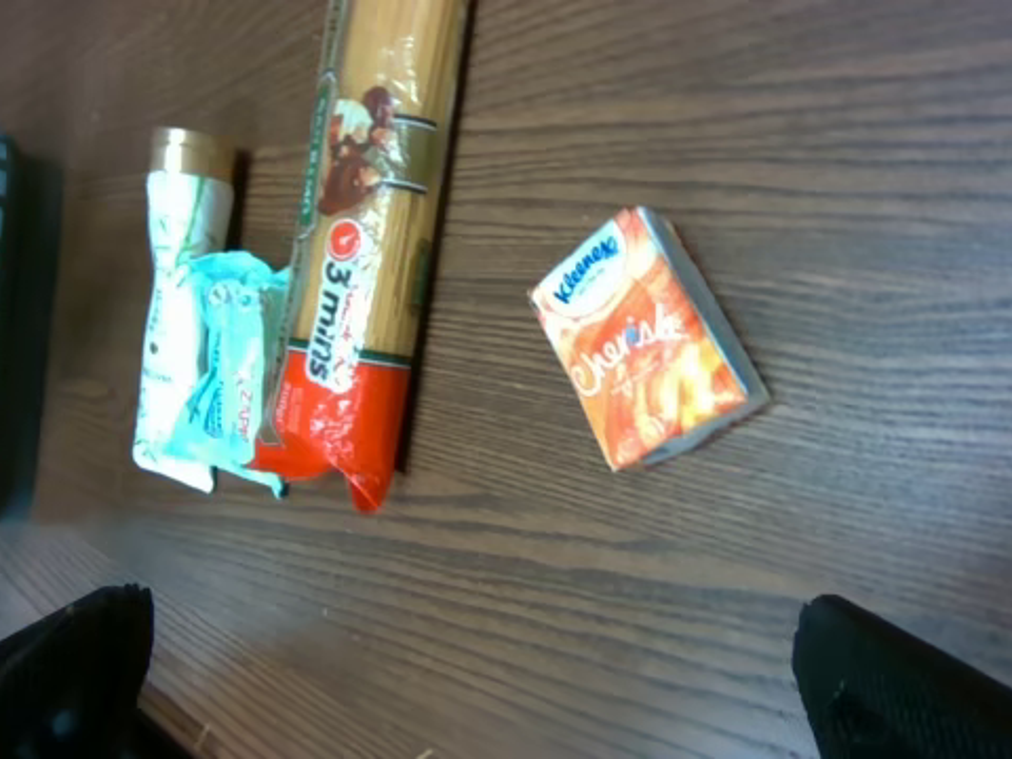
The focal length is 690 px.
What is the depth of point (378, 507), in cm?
32.5
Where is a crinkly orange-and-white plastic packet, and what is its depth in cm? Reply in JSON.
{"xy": [658, 367], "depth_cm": 21.5}
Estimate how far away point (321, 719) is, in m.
0.340
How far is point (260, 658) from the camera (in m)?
0.374
